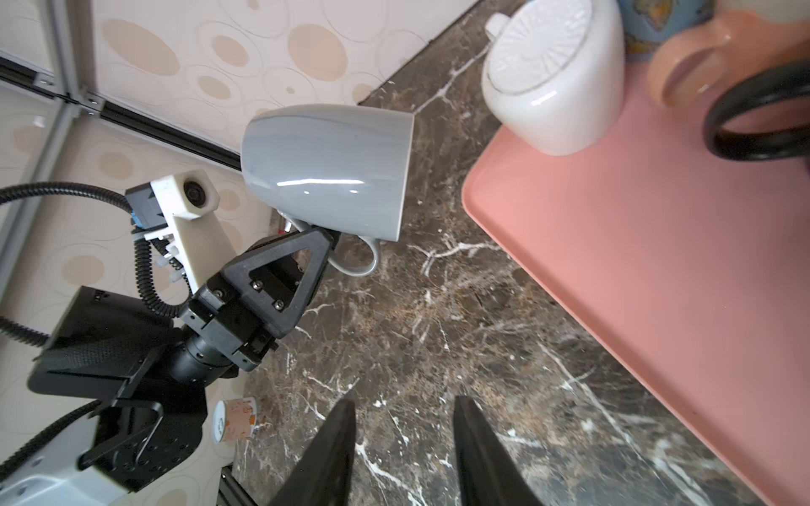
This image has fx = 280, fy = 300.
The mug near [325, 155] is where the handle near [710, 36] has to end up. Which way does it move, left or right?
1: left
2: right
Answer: 1: left
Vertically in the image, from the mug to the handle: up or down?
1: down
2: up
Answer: 2: up
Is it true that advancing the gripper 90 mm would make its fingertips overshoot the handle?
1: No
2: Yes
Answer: 1: No
